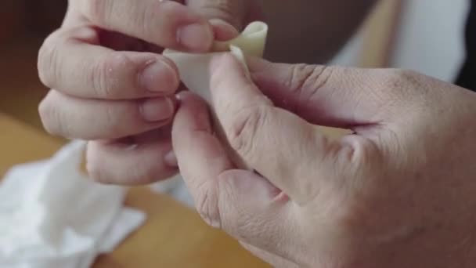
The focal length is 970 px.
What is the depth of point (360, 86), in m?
0.32
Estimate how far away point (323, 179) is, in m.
0.30
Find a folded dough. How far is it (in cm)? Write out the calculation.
Pixel: (202, 67)
Edge pixels: (216, 132), (254, 22)
Apparent span = sqrt((254 - 216)^2 + (132 - 22)^2) = 116 px
True span ≈ 4.3 cm
Depth = focal length * true span / apparent span = 970 * 4.3 / 116 = 36.0 cm
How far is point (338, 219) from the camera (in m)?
0.30
